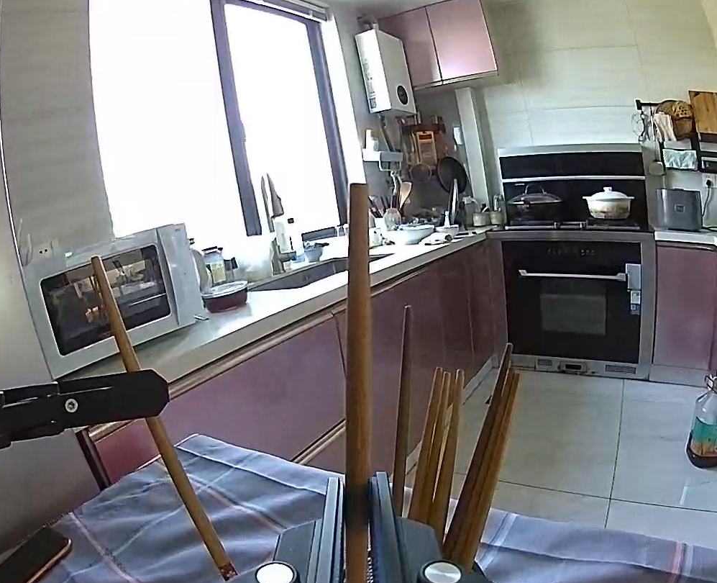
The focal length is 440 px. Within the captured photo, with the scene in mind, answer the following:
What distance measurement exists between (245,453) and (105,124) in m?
1.348

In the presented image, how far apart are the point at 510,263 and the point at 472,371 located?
62.3 cm

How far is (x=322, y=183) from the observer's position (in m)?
2.405

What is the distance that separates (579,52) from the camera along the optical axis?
7.343ft

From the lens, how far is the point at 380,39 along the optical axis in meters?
2.353

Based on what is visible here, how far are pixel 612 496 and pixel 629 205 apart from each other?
5.040 ft

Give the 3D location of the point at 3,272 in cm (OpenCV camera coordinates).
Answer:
(-46.6, -5.4, 44.8)

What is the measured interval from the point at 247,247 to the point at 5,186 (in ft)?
3.895

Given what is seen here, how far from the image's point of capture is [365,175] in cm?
241.0

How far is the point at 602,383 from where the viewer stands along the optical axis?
6.745 feet

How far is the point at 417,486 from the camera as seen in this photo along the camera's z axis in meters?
0.244

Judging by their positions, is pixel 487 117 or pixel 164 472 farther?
pixel 487 117

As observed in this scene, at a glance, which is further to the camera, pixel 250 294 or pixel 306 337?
pixel 250 294

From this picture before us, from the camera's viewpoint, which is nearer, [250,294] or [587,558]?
[587,558]

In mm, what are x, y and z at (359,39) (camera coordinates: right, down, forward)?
(13, -1542, 2363)

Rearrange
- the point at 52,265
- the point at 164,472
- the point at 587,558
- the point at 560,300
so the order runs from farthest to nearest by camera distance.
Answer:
1. the point at 560,300
2. the point at 52,265
3. the point at 164,472
4. the point at 587,558

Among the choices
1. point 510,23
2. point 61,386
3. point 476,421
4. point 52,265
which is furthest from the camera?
point 510,23

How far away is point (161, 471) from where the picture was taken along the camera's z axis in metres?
0.518

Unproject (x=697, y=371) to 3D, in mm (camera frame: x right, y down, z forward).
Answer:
(1783, 309, 1792)

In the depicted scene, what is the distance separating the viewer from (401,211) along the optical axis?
2.455 metres

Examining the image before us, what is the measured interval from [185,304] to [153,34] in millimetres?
1276

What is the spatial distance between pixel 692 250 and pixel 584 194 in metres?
0.734

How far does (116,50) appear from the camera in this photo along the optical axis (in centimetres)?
131.7
